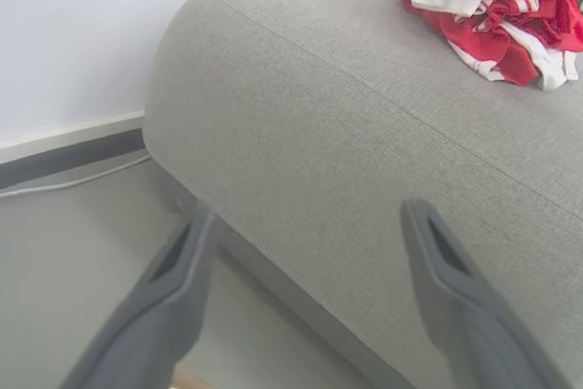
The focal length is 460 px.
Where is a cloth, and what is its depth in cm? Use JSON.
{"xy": [511, 21], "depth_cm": 41.9}
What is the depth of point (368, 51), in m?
0.43
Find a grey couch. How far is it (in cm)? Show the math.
Position in the image: (323, 116)
Edge pixels: (352, 363), (443, 42)
Apparent size = sqrt((443 - 352)^2 + (363 - 42)^2) = 334 px
Physical size ≈ 32.4 cm
Distance = focal length * physical size / apparent size = 460 * 32.4 / 334 = 44.6 cm
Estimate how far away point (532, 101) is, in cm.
40.3
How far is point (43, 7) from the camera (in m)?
0.55
